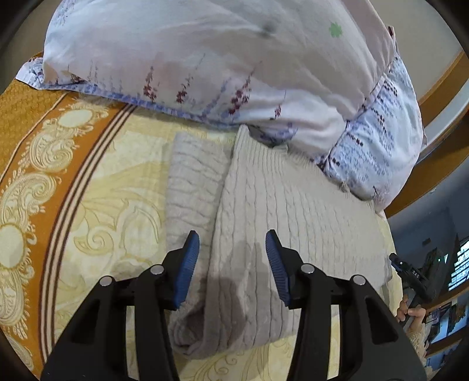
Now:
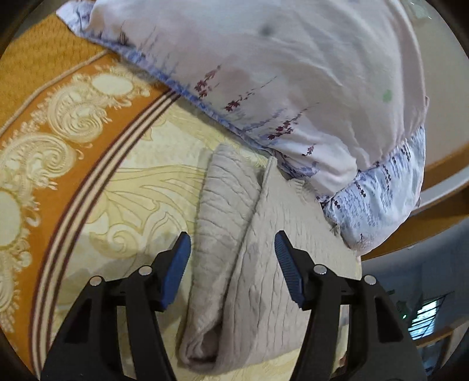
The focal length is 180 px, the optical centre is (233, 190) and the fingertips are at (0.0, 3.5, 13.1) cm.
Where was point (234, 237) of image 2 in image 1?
[203, 214]
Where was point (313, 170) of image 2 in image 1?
[291, 131]
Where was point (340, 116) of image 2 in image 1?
[292, 67]
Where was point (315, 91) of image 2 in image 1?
[251, 51]
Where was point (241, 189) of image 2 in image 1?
[204, 167]
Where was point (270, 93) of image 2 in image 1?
[206, 71]
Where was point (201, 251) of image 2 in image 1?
[169, 234]
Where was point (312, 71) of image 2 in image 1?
[237, 35]
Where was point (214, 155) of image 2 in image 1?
[173, 145]
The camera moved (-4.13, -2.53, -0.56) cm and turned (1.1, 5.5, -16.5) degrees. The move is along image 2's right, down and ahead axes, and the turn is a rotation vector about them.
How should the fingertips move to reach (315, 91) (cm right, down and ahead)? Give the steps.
Same point in image 1: (251, 51)
Lens distortion: too large to triangulate
Depth ≈ 15.0 cm
Right of the camera ≈ 8.4 cm
Down from the camera ≈ -10.2 cm
From the fingertips = (right, down, depth) − fingertips = (8.4, -10.2, 15.0) − (0.0, 3.5, 13.1) = (8.4, -13.7, 1.9) cm
Between the fingers? no
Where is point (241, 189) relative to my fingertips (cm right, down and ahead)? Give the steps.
Same point in image 1: (204, 167)
Lens distortion: small
Corrected for the turn = (204, 167) rotated by (-1.1, -5.5, 16.5) degrees = (194, 160)
Parallax in x = 194 − 241 = -47 px
Pixels from centre = 194 − 233 = -39 px
Depth = (focal length × move right − pixels from centre × move ahead) ÷ parallax = (180 × (-4.13) − (-39) × (-0.56)) ÷ (-47) = (-743.4 − 21.84) ÷ (-47) = -765.24 ÷ (-47) = 16.3 cm
Right of the camera = (x − centre x) × depth ÷ focal length = (241 − 233) × 16.3 ÷ 180 = 0.7 cm
Down from the camera = (y − centre y) × depth ÷ focal length = (189 − 190) × 16.3 ÷ 180 = -0.1 cm
From the fingertips = (right, down, depth) − fingertips = (0.7, -0.1, 16.3) − (0.0, 3.5, 13.1) = (0.7, -3.6, 3.2) cm
Between the fingers? no
